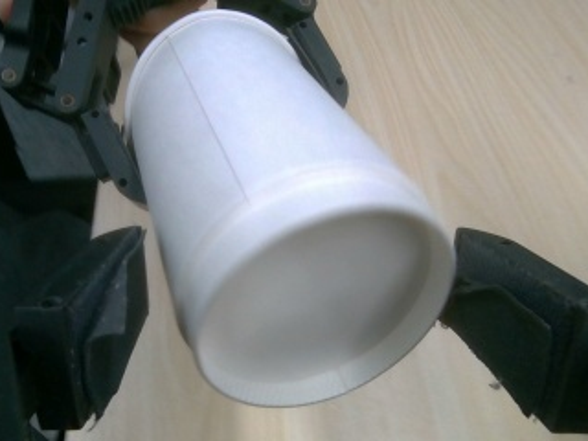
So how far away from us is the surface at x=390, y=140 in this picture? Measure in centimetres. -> About 31.0 cm from the camera.
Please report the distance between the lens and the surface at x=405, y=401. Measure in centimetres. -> I'd estimate 22.0 cm.
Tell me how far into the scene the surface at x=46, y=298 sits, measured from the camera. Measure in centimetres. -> About 5.9 cm.
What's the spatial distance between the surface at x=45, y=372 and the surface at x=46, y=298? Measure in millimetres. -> It's about 11 mm.
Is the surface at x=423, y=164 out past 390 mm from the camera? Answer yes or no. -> no
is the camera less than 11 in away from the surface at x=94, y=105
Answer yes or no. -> yes
